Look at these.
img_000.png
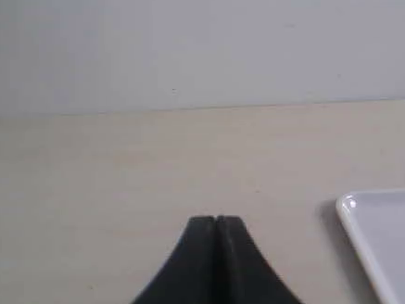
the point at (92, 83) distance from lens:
66.3 centimeters
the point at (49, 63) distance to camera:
64.3 centimeters
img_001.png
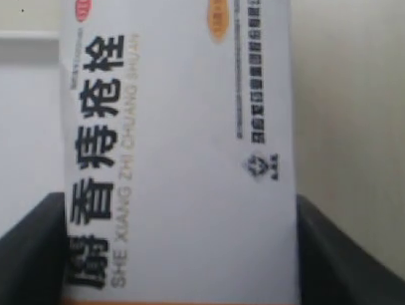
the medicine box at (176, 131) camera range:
11.1 centimeters
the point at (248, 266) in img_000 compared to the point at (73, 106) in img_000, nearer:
the point at (248, 266) in img_000
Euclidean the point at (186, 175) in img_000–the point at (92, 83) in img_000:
23.1 centimeters
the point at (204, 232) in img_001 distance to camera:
10.6 centimeters
